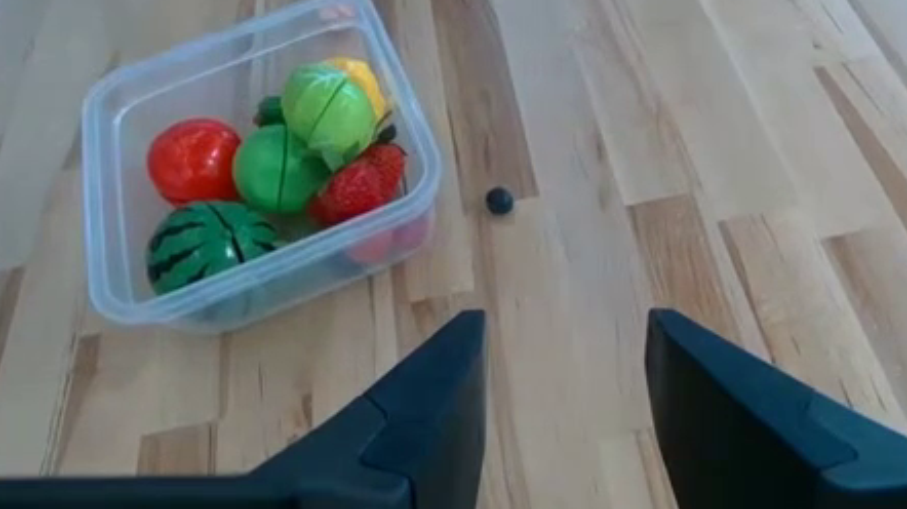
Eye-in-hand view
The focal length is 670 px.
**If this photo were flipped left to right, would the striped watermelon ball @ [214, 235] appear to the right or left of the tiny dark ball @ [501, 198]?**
Right.

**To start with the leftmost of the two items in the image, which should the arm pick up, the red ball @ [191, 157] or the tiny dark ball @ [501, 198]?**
The red ball.

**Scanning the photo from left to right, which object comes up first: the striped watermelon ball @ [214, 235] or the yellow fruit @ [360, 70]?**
The striped watermelon ball.

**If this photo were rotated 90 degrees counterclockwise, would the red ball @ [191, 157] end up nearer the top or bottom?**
Bottom.

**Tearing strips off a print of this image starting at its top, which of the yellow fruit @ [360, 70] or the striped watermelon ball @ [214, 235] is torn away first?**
The yellow fruit.

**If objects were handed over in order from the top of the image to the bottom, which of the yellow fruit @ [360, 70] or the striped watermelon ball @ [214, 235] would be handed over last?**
The striped watermelon ball.

